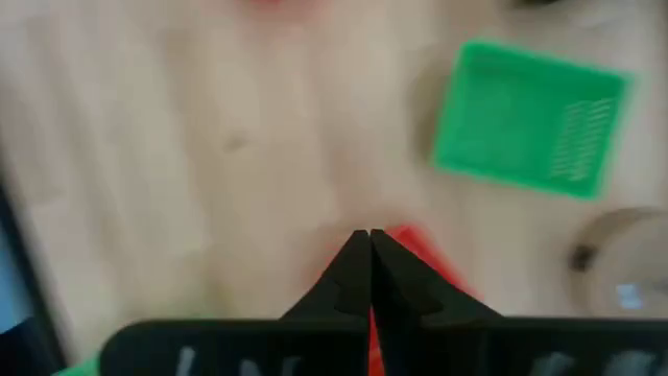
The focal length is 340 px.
I need the width of the green basket at (x=532, y=108).
[1] 0.081 m [2] 0.155 m
Answer: [2] 0.155 m
